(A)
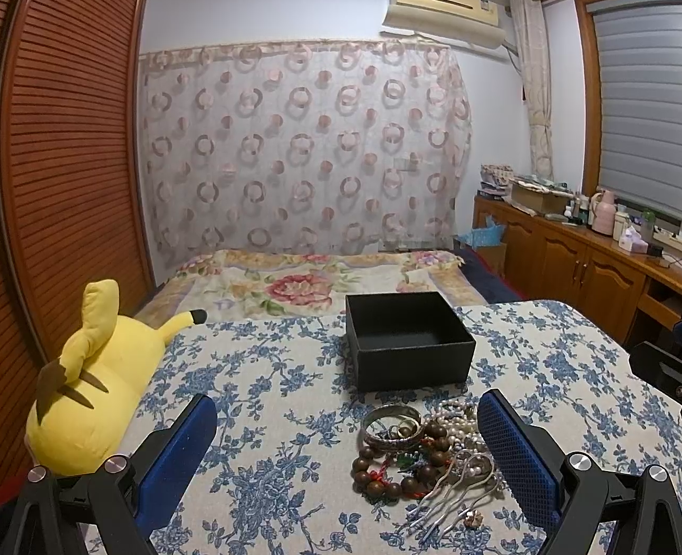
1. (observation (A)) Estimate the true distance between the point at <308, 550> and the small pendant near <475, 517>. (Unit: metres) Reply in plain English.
A straight line from the point at <308, 550> to the small pendant near <475, 517> would be 0.13 metres long.
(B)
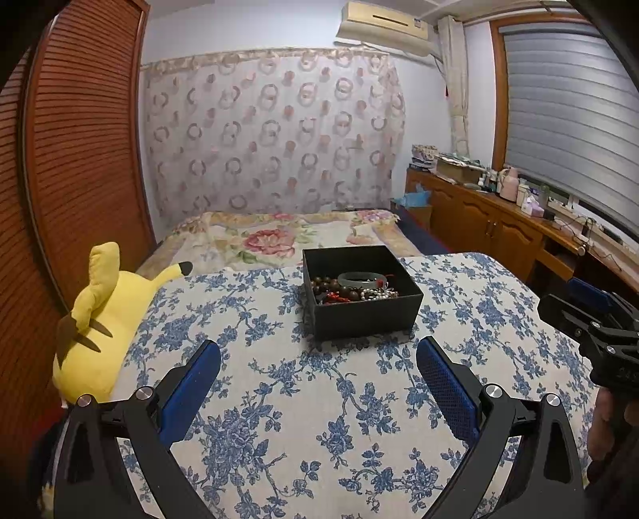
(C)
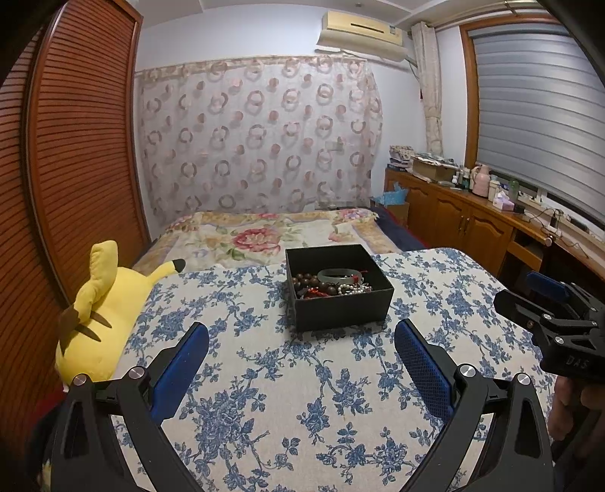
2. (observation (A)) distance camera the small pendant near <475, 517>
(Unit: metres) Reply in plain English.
In camera coordinates, the small pendant near <475, 517> has a depth of 0.18 metres.
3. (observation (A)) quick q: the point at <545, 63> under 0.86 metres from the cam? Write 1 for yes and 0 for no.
0
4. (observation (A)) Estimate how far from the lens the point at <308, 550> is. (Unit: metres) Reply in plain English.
The depth of the point at <308, 550> is 0.17 metres.
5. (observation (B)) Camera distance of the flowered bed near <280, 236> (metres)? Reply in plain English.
The distance between the camera and the flowered bed near <280, 236> comes out to 1.23 metres.
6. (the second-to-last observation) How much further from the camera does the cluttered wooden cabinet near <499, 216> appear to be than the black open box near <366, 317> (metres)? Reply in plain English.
The front-to-back separation from the black open box near <366, 317> back to the cluttered wooden cabinet near <499, 216> is 0.93 metres.
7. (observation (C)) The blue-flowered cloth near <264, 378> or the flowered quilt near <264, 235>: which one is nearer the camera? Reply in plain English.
Comparing the blue-flowered cloth near <264, 378> with the flowered quilt near <264, 235>, the nearer to the camera is the blue-flowered cloth.
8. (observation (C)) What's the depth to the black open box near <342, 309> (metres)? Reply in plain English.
The distance between the camera and the black open box near <342, 309> comes out to 0.28 metres.
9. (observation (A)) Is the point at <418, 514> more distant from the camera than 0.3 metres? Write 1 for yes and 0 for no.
0
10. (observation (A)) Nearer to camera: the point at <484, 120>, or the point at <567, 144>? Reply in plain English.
Between the point at <567, 144> and the point at <484, 120>, the nearer to the camera turns out to be the point at <567, 144>.
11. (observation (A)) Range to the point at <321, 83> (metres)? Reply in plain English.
The camera is separated from the point at <321, 83> by 1.89 metres.
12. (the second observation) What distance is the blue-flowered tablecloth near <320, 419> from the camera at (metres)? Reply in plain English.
The distance from the camera to the blue-flowered tablecloth near <320, 419> is 0.20 metres.
